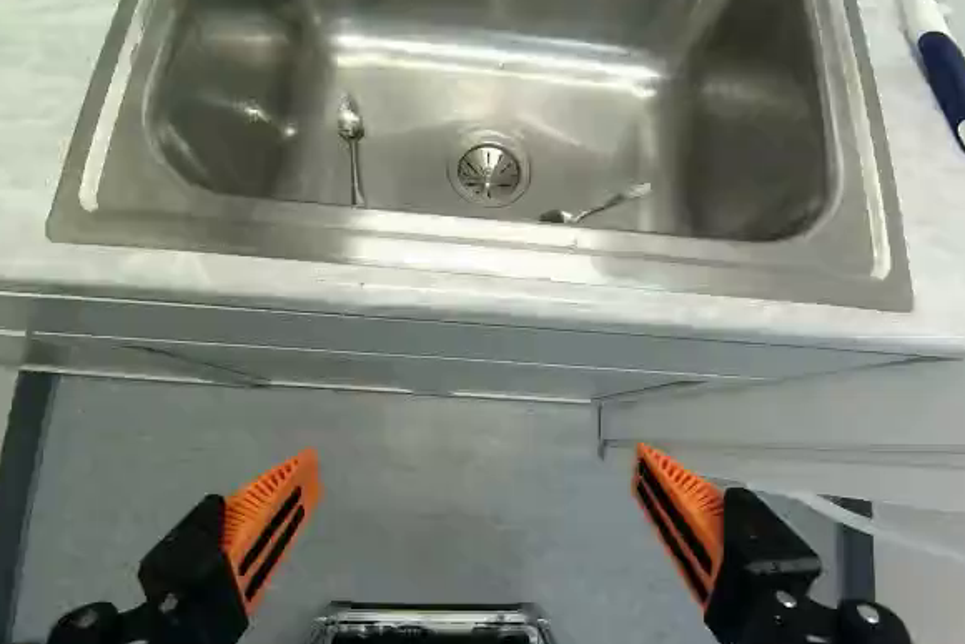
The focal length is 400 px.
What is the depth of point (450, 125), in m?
0.544
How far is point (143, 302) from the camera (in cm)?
28.3
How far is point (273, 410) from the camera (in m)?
1.095
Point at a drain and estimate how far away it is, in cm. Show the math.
Position in the image: (488, 173)
Opposite edges: (458, 155), (525, 189)
Apparent size = √((525 − 458)² + (189 − 155)²) = 75 px
True size ≈ 10.2 cm
Distance from the camera = focal length × true size ÷ apparent size = 400 × 10.2 ÷ 75 = 54.4 cm
